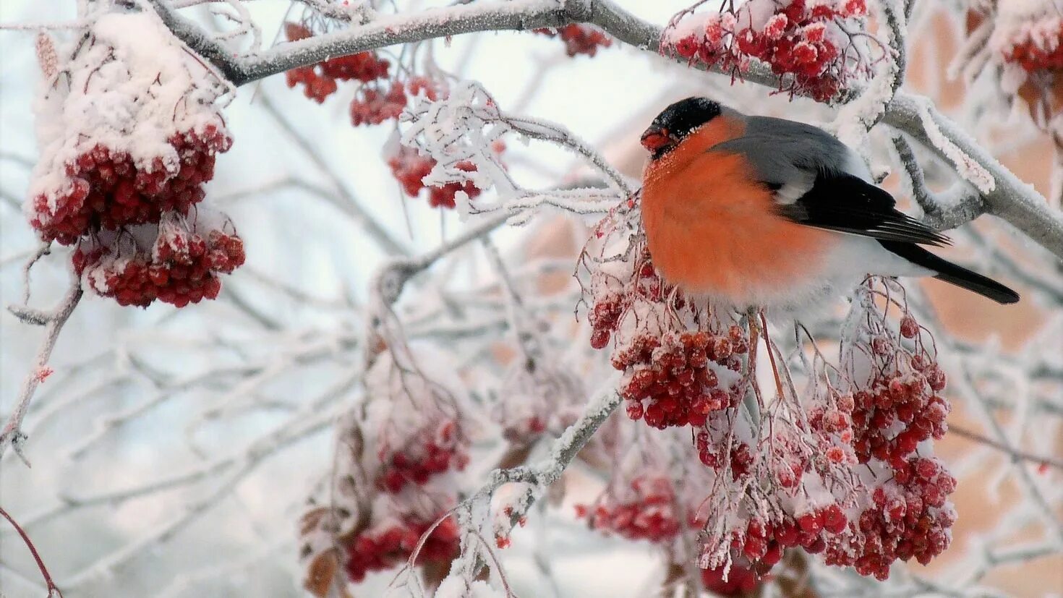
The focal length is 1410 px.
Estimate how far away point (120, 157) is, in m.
0.487
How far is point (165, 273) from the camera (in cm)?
51.0
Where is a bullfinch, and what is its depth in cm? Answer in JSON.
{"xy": [775, 212], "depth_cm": 54.6}
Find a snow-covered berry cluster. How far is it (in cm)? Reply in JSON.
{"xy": [778, 425], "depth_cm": 50.6}
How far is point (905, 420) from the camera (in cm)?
52.5
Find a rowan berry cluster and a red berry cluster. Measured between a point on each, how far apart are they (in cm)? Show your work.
Rowan berry cluster: at (134, 165), depth ≈ 49.4 cm
Red berry cluster: at (128, 187), depth ≈ 49.7 cm
Offset in the image plane ≈ 0.8 cm
Depth offset = 49.7 − 49.4 = 0.3 cm
Straight-line distance = √(offset in the image plane² + depth offset²) = √(0.8² + 0.3²) = 0.9 cm
